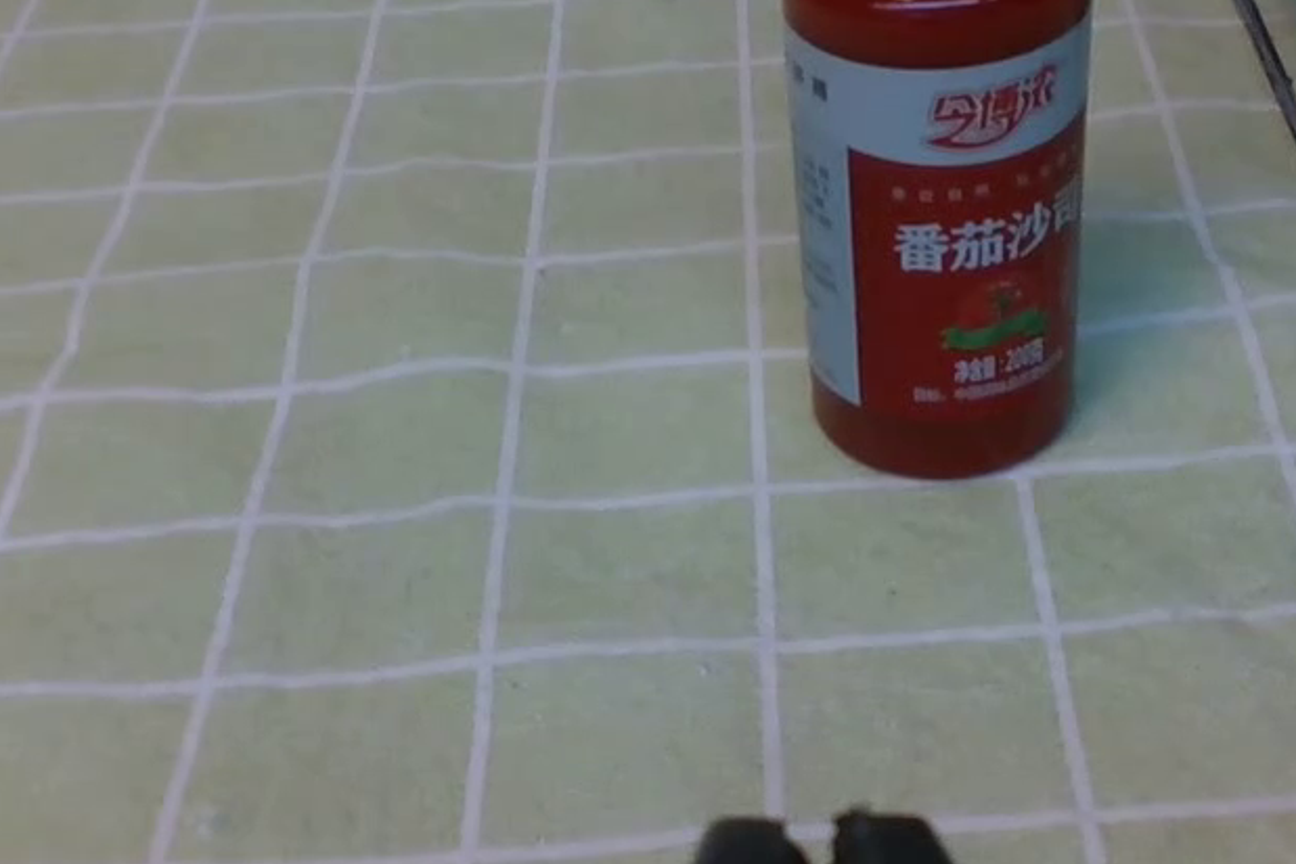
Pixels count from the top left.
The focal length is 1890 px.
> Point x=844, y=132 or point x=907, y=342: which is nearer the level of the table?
Point x=907, y=342.
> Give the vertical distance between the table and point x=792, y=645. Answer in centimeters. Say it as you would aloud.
Zero centimetres.
